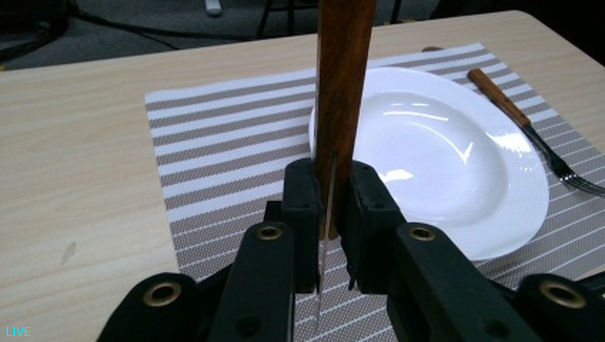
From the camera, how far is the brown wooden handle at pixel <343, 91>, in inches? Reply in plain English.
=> Maybe 3.0 in.
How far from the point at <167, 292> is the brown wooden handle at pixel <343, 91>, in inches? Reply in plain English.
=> About 2.3 in apart.
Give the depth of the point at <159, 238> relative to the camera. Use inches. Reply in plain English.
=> I'd estimate 9.2 in.
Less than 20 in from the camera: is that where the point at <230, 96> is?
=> yep
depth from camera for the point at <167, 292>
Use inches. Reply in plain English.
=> Depth: 2.4 in.
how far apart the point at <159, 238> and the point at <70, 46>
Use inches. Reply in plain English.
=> It's about 58.4 in.
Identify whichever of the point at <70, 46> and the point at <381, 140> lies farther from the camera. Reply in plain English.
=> The point at <70, 46> sits farther back.
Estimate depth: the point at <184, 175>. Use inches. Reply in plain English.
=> Roughly 10.5 in.
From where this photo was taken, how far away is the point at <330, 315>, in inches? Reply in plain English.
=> Estimated at 8.5 in.
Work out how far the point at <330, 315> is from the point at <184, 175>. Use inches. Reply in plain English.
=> 6.4 in or so.
